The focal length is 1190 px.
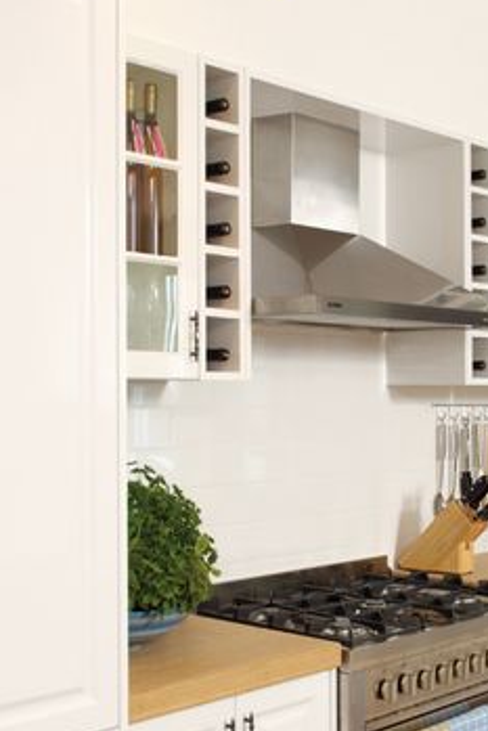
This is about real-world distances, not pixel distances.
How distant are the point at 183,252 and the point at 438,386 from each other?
132 centimetres

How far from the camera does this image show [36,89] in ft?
6.76

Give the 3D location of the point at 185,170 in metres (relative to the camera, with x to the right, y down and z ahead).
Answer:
(-0.13, -0.44, 2.72)

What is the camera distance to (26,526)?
79.3 inches

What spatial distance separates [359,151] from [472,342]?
0.67 m

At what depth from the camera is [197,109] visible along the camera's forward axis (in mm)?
2769

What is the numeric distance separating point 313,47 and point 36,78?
1.37 meters

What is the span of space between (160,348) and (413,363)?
4.21ft

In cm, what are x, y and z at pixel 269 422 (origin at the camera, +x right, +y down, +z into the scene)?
(7, 16, 335)

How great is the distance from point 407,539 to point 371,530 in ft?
0.61

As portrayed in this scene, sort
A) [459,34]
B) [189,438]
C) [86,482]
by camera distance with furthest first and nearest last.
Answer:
[459,34] > [189,438] > [86,482]

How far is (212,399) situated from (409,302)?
615 millimetres

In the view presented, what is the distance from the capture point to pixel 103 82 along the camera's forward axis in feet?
7.14

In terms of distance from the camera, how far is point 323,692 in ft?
8.35

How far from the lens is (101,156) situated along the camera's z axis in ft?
7.10

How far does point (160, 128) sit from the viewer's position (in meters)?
2.73

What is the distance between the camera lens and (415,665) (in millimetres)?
2727

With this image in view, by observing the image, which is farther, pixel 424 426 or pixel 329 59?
pixel 424 426

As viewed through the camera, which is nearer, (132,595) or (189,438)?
(132,595)

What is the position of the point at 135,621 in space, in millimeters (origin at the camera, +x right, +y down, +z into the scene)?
(-224, 527, 2432)

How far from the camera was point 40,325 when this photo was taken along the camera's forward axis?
2.05 metres

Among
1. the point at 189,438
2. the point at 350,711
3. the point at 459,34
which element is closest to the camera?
the point at 350,711
